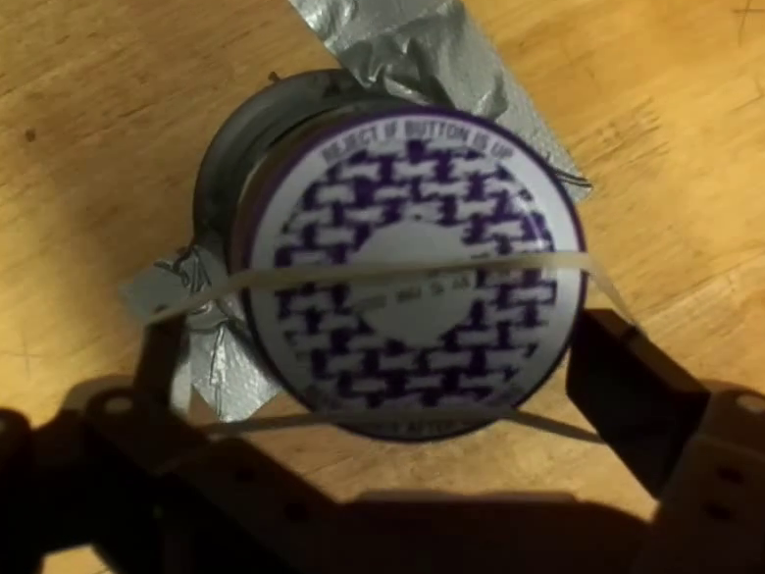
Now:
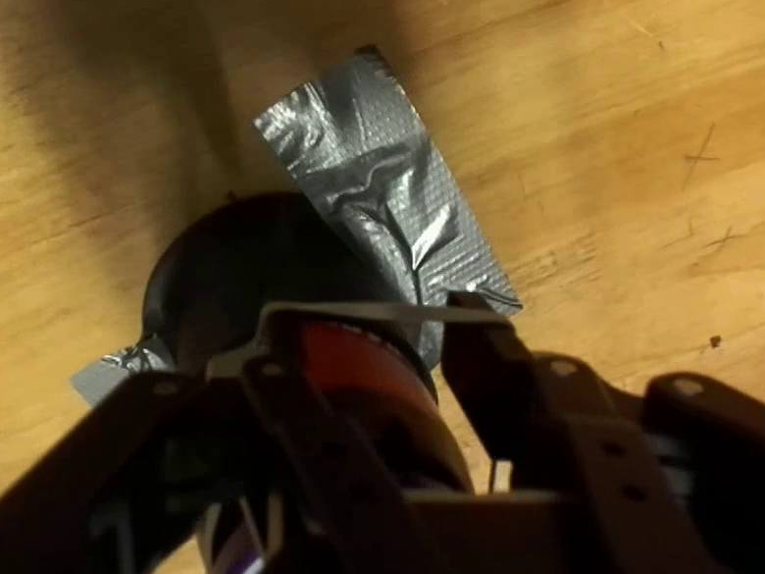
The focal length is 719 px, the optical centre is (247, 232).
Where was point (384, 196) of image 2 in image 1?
[425, 66]
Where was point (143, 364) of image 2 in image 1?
[196, 265]
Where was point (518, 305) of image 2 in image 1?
[587, 185]
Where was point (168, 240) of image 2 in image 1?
[214, 127]
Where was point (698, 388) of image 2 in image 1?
on the gripper
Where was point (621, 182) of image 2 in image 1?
[670, 42]
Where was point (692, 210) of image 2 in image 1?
[756, 68]
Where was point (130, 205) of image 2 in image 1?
[177, 92]
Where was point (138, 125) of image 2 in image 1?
[181, 10]
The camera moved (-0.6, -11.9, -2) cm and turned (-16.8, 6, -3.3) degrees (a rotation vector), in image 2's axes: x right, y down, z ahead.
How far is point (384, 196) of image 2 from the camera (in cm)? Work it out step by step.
In image 1: (425, 66)
Lens distortion: small
Corrected for the turn = (425, 66) rotated by (16.8, -6, 3.3) degrees = (379, -163)
Disparity in y = -163 - 196 = -359 px
Pixels from centre = -163 - 232 = -395 px
Depth = (focal length * move down - pixels from centre * move ahead) / disparity = (719 * (-11.9) - (-395) * (-2)) / (-359) = (-8556.1 - 790) / (-359) = -9346.1 / (-359) = 26.0 cm
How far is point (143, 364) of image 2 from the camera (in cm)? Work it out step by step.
In image 1: (196, 265)
Lens distortion: small
Corrected for the turn = (196, 265) rotated by (16.8, -6, 3.3) degrees = (121, 44)
Disparity in y = 44 - 364 = -320 px
Pixels from centre = 44 - 232 = -188 px
Depth = (focal length * move down - pixels from centre * move ahead) / disparity = (719 * (-11.9) - (-188) * (-2)) / (-320) = (-8556.1 - 376) / (-320) = -8932.1 / (-320) = 27.9 cm
